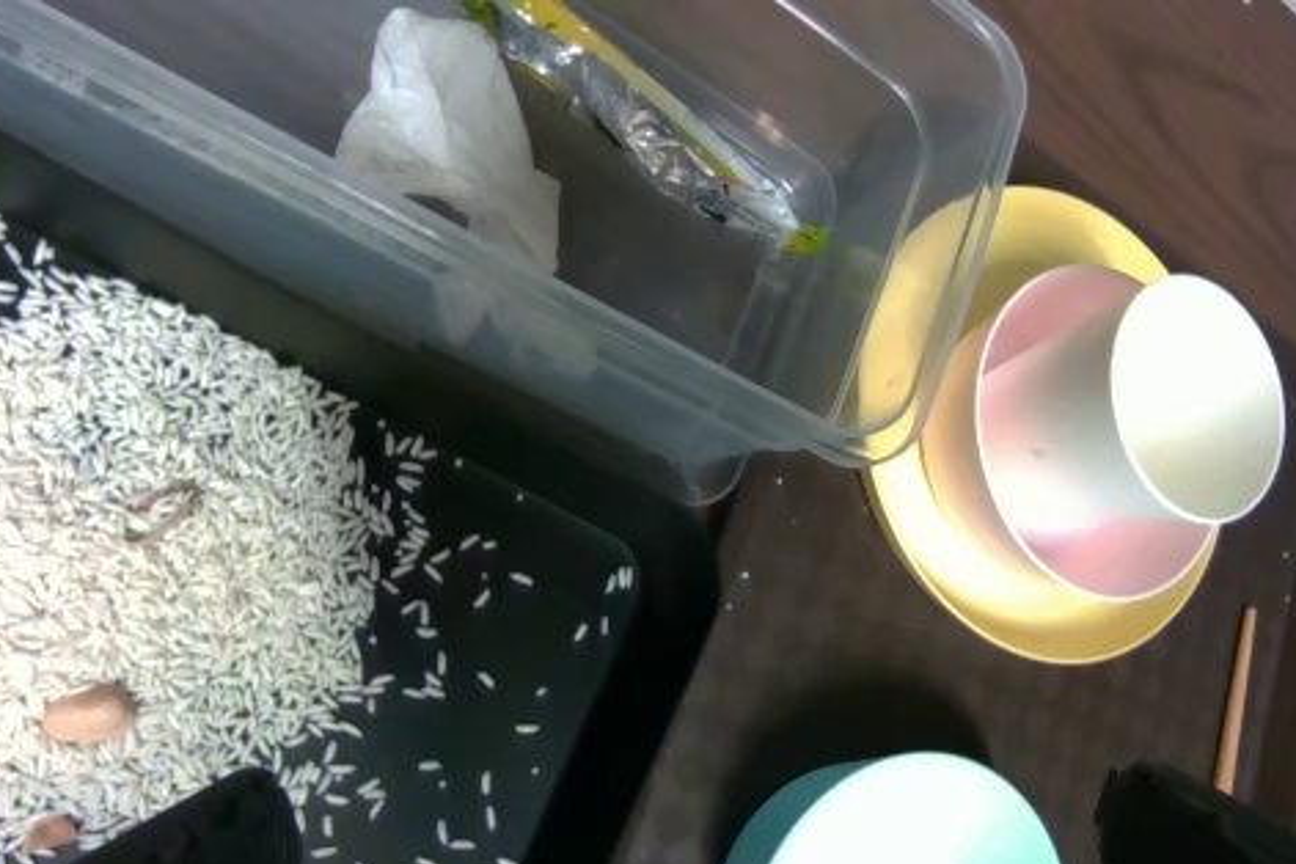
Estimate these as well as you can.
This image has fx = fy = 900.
Q: If you swept your gaze across the photo from one side edge to the other, which edge, left or right, should you start from to reach the white cup as early as possible?
A: Right
Q: If I poke the white cup on its left side, will it slide toward the centre of the photo?
A: No
